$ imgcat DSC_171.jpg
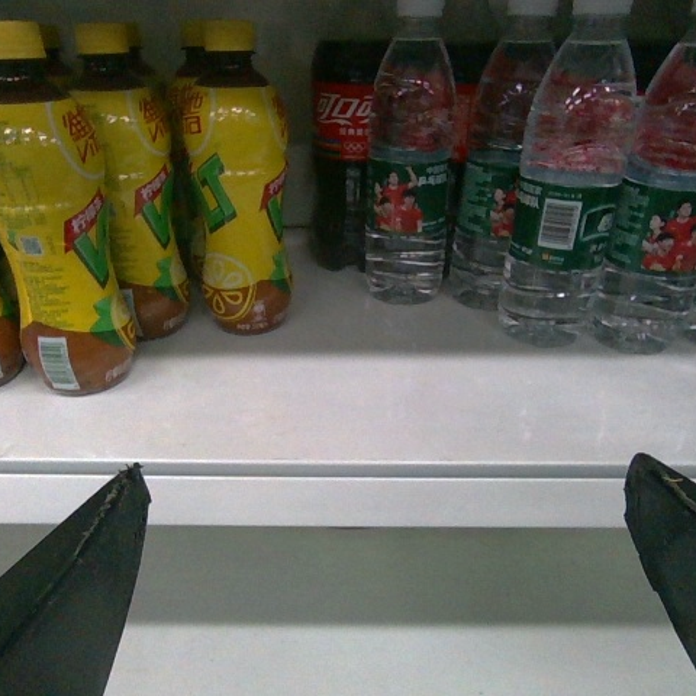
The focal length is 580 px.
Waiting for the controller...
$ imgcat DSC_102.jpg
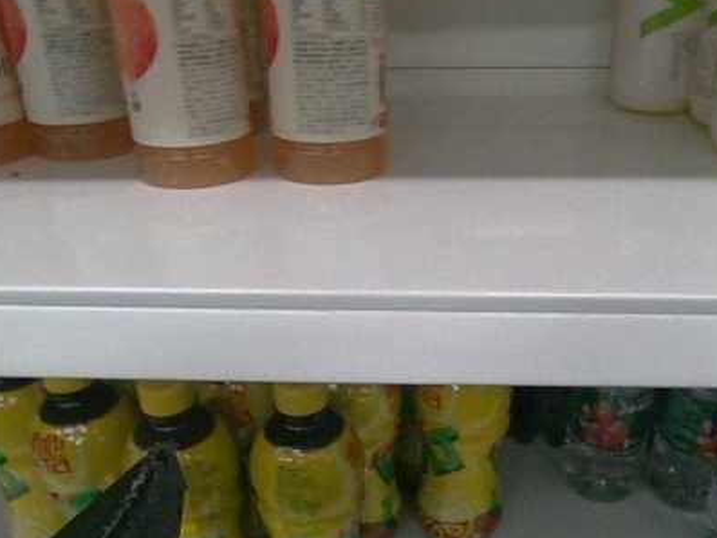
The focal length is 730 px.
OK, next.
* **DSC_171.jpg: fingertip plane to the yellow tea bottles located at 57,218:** 8.9 in.
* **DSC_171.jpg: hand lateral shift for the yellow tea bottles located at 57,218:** 5.9 in to the left.
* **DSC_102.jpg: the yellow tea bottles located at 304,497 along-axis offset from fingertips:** 8.7 in.
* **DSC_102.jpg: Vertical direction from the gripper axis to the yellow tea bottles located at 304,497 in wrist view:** Down.
